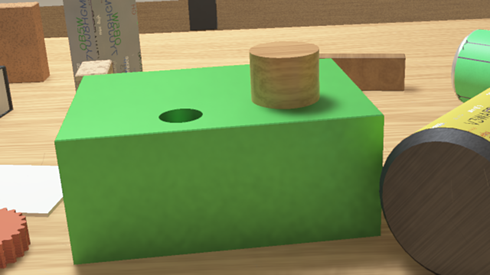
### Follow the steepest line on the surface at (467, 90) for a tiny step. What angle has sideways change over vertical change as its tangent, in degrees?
22°.

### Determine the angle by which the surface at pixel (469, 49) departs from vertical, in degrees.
41°.

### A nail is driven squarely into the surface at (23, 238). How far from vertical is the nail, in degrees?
90°.

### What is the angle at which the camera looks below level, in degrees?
21°.

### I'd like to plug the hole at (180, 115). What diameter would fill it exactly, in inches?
0.8 inches.

